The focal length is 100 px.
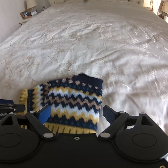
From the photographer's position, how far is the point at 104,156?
3.9 cm

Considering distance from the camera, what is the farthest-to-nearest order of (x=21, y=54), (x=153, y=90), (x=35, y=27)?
1. (x=35, y=27)
2. (x=21, y=54)
3. (x=153, y=90)

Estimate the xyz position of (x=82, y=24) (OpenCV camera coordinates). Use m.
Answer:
(-0.004, -0.389, 0.544)

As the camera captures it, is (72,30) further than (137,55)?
Yes

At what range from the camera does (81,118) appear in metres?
0.186

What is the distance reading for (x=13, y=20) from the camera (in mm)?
974

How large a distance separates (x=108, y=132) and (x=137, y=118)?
4.2 cm

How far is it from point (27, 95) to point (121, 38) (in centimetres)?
48.3

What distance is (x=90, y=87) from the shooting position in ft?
0.784

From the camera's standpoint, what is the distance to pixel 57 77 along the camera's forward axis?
1.013 ft

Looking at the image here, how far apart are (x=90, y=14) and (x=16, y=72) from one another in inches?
29.44

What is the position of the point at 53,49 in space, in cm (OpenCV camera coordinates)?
(-13.6, -16.0, 40.4)

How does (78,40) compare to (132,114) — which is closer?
(132,114)

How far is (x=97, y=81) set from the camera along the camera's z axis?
0.839 feet

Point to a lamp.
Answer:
(31,4)

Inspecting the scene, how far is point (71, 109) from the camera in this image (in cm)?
20.0

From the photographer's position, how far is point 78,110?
7.77 inches

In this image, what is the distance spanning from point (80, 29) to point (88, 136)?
560 millimetres
